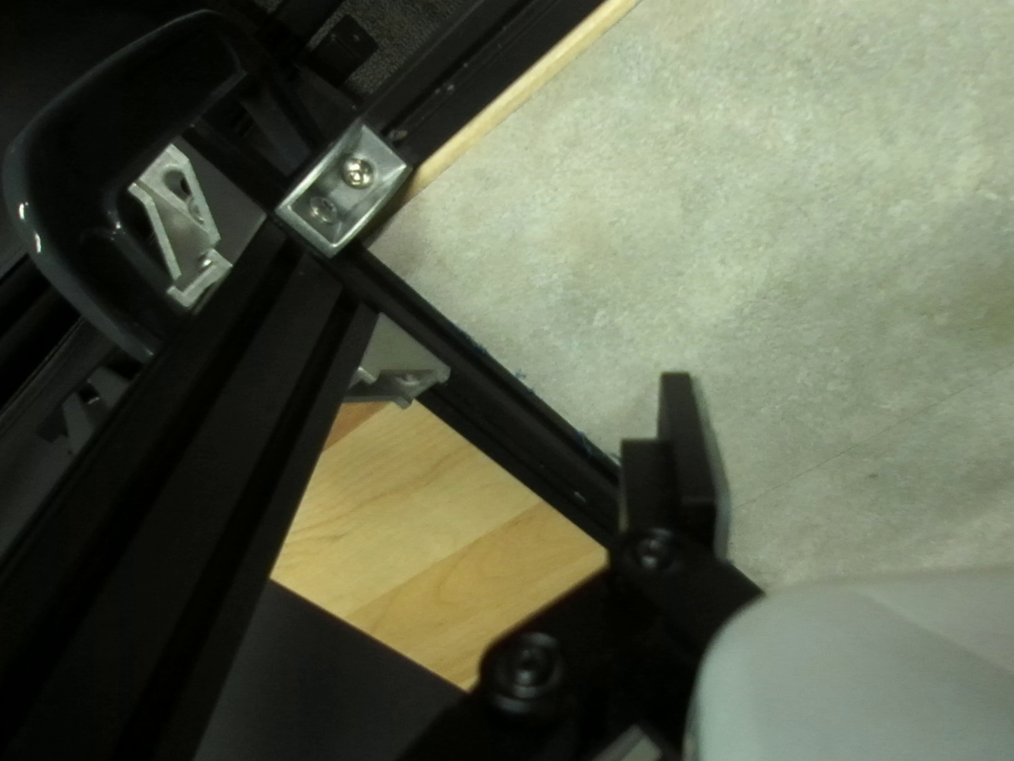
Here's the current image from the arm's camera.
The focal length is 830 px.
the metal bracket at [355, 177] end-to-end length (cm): 3.4
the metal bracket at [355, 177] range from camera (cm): 23.0
